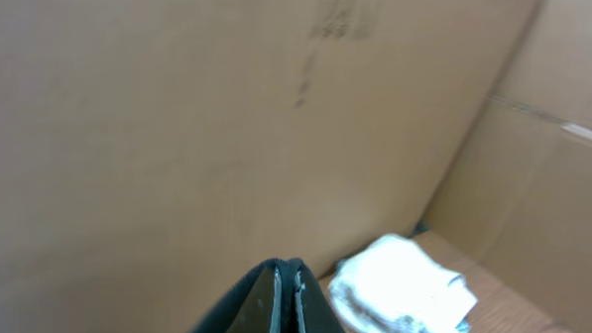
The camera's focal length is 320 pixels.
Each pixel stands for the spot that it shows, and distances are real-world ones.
Q: how far the point at (x=207, y=297) from the point at (x=227, y=245)
A: ~14 cm.
Q: Which lies at a shorter distance from the camera: the point at (x=18, y=72) or the point at (x=227, y=245)?
A: The point at (x=18, y=72).
Q: Which sits in front relative to the camera, the point at (x=207, y=297) or the point at (x=117, y=301)?
A: The point at (x=117, y=301).
